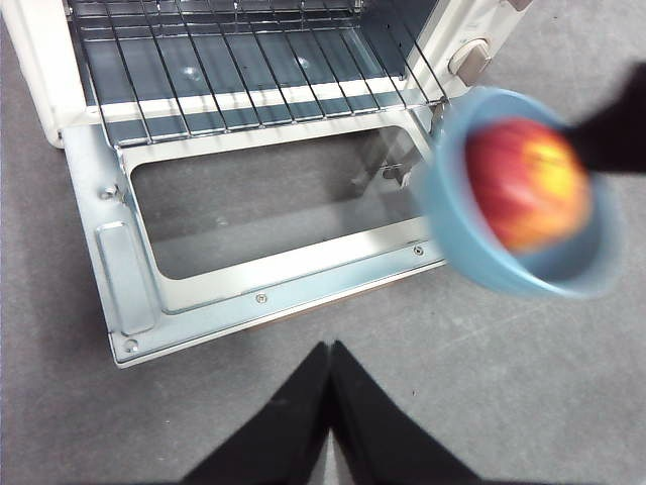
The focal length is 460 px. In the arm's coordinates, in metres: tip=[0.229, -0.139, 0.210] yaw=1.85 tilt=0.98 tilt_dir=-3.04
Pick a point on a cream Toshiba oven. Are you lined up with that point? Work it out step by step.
Cream Toshiba oven: pixel (243, 138)
Spot straight below the gripper: (253, 467)
Error right in the picture ≈ -0.032 m
Error up in the picture ≈ 0.211 m
Picture right, in the arm's axes = (cos(yaw), sin(yaw)) = (cos(1.85), sin(1.85)) = (-0.276, 0.961)
Picture up, in the arm's axes = (-sin(yaw), cos(yaw)) = (-0.961, -0.276)
Move = error right × picture right + error up × picture up = -0.032 × (-0.276, 0.961) + 0.211 × (-0.961, -0.276) = (-0.194, -0.089) m
New position = tip + move = (0.229, -0.139) + (-0.194, -0.089) = (0.035, -0.228) m
Length of the move = √((-0.194)² + (-0.089)²) = 0.213 m
Lined up (within 0.02 m)? 0.213 ≥ 0.02, so no
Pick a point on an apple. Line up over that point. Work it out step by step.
Apple: pixel (528, 177)
Spot straight below the gripper: (253, 467)
Error right in the picture ≈ 0.110 m
Error up in the picture ≈ 0.113 m
Picture right, in the arm's axes = (cos(yaw), sin(yaw)) = (cos(1.85), sin(1.85)) = (-0.276, 0.961)
Picture up, in the arm's axes = (-sin(yaw), cos(yaw)) = (-0.961, -0.276)
Move = error right × picture right + error up × picture up = 0.110 × (-0.276, 0.961) + 0.113 × (-0.961, -0.276) = (-0.139, 0.075) m
New position = tip + move = (0.229, -0.139) + (-0.139, 0.075) = (0.090, -0.064) m
Length of the move = √((-0.139)² + 0.075²) = 0.158 m
Lined up already (within 0.02 m)? 0.158 ≥ 0.02, so no
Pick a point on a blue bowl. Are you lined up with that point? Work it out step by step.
Blue bowl: pixel (575, 268)
Spot straight below the gripper: (253, 467)
Error right in the picture ≈ 0.155 m
Error up in the picture ≈ 0.086 m
Picture right, in the arm's axes = (cos(yaw), sin(yaw)) = (cos(1.85), sin(1.85)) = (-0.276, 0.961)
Picture up, in the arm's axes = (-sin(yaw), cos(yaw)) = (-0.961, -0.276)
Move = error right × picture right + error up × picture up = 0.155 × (-0.276, 0.961) + 0.086 × (-0.961, -0.276) = (-0.125, 0.125) m
New position = tip + move = (0.229, -0.139) + (-0.125, 0.125) = (0.104, -0.014) m
Length of the move = √((-0.125)² + 0.125²) = 0.177 m
Lined up (within 0.02 m)? 0.177 ≥ 0.02, so no
